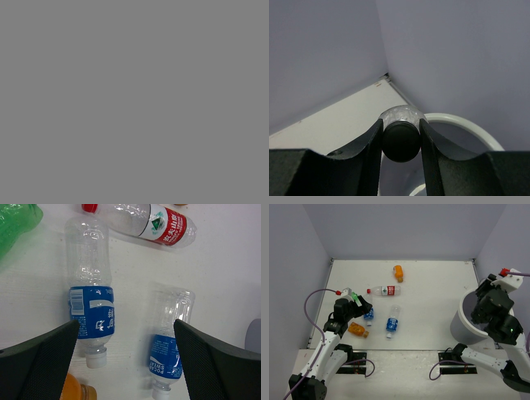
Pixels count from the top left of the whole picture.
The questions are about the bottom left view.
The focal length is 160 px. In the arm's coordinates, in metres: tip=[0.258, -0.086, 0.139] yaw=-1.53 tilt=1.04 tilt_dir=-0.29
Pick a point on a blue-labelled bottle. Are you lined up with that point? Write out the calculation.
Blue-labelled bottle: at (92, 314)
Spot straight below the gripper: (99, 326)
Offset right in the picture ~ -0.011 m
Offset up in the picture ~ 0.016 m
Picture right, in the arm's axes = (cos(yaw), sin(yaw)) = (cos(-1.53), sin(-1.53)) = (0.041, -0.999)
Picture up, in the arm's axes = (-sin(yaw), cos(yaw)) = (0.999, 0.041)
Move = offset right * picture right + offset up * picture up = -0.011 * (0.041, -0.999) + 0.016 * (0.999, 0.041) = (0.016, 0.012) m
Goal = tip + move = (0.258, -0.086) + (0.016, 0.012) = (0.274, -0.074) m
Distance to move = sqrt(0.016**2 + 0.012**2) = 0.02000 m
Lined up (within 0.02 m)? 0.02000 >= 0.02, so no
